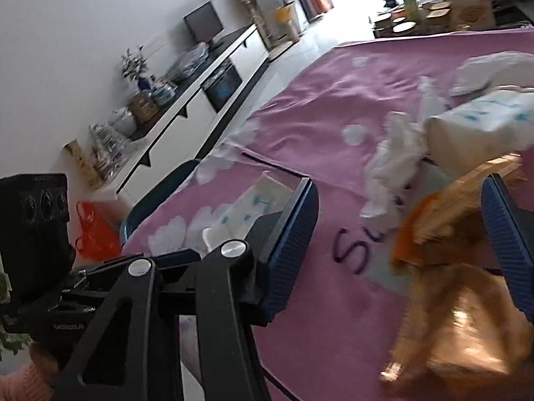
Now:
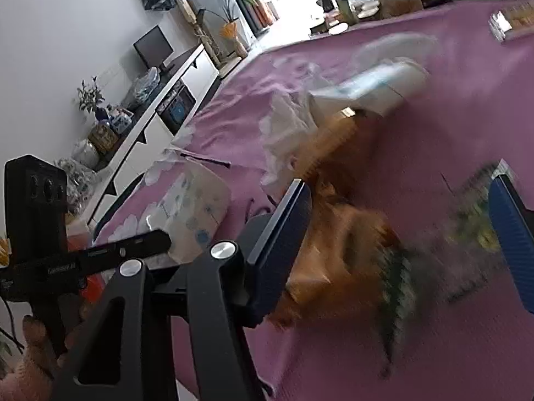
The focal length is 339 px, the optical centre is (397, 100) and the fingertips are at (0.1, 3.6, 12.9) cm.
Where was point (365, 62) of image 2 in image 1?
[474, 79]
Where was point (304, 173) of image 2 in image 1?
[444, 222]
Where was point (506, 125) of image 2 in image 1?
out of view
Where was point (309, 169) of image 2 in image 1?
[453, 220]
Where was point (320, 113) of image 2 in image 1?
[451, 144]
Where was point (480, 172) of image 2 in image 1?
out of view
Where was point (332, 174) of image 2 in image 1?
[471, 224]
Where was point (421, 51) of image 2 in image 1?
out of view
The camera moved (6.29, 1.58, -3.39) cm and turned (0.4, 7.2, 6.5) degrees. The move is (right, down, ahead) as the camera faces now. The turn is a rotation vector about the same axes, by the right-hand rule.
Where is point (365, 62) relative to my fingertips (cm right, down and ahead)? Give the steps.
Match in image 1: (474, 79)
Lens distortion: small
Corrected for the turn = (474, 79) rotated by (-0.4, -7.2, -6.5) degrees = (428, 76)
Disparity in x = 428 - 365 = 63 px
Pixels from centre = 428 - 397 = 31 px
Depth = (focal length * move right - pixels from centre * move ahead) / disparity = (339 * 6.29 - 31 * (-3.39)) / 63 = (2132.31 - (-105.09)) / 63 = 2237.4 / 63 = 35.5 cm
Right of the camera = (x - centre x) * depth / focal length = (365 - 397) * 35.5 / 339 = -3.4 cm
Down from the camera = (y - centre y) * depth / focal length = (62 - 100) * 35.5 / 339 = -4.0 cm
Offset = (right, down, depth) - fingertips = (-3.4, -4.0, 35.5) - (0.1, 3.6, 12.9) = (-3.5, -7.6, 22.6) cm
Would closing now pinch that exact spot? no
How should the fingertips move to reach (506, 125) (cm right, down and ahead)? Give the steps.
Match in image 1: out of view, so can't triangulate
Depth by eye ≈ 22.8 cm
Right of the camera ≈ 7.6 cm
Down from the camera ≈ 1.8 cm
Offset = (right, down, depth) - fingertips = (7.6, 1.8, 22.8) - (0.1, 3.6, 12.9) = (7.5, -1.8, 9.9) cm
Would closing now pinch that exact spot? no
